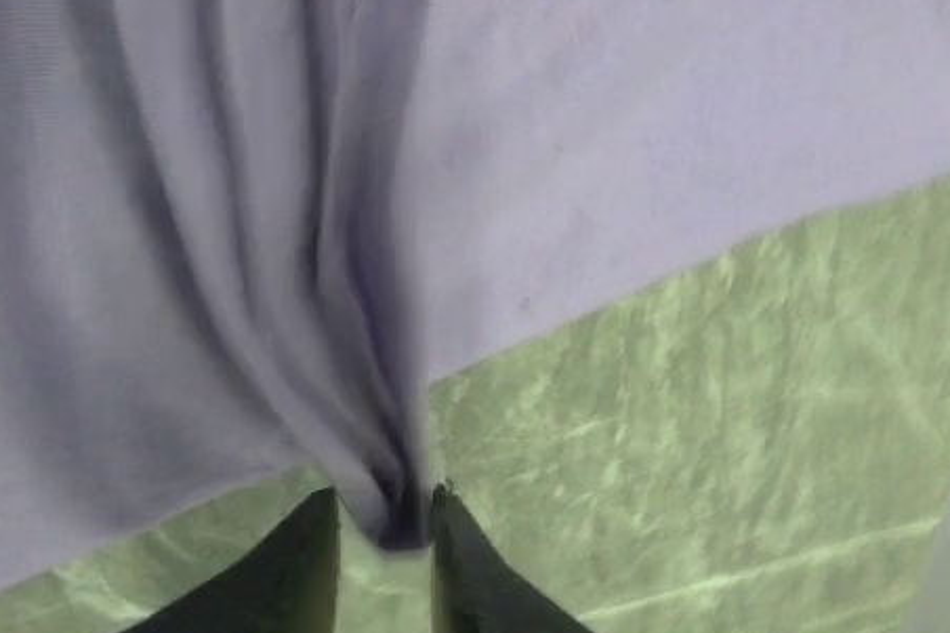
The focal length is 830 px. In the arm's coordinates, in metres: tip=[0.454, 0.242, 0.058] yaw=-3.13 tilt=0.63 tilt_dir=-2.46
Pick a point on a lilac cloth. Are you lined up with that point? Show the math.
Lilac cloth: at (127, 211)
Where the gripper would land if it went straight down: (330, 453)
Gap right in the image ≈ -0.028 m
Gap up in the image ≈ 0.050 m
Image right, in the arm's axes = (cos(yaw), sin(yaw)) = (cos(-3.13), sin(-3.13)) = (-1.000, -0.012)
Image up, in the arm's axes = (-sin(yaw), cos(yaw)) = (0.012, -1.000)
Move = gap right * image right + gap up * image up = -0.028 * (-1.000, -0.012) + 0.050 * (0.012, -1.000) = (0.029, -0.050) m
Target = tip + move = (0.454, 0.242) + (0.029, -0.050) = (0.483, 0.192) m
Length of the move = sqrt(0.029^2 + (-0.050)^2) = 0.058 m
Lined up (within 0.02 m)? 0.058 >= 0.02, so no
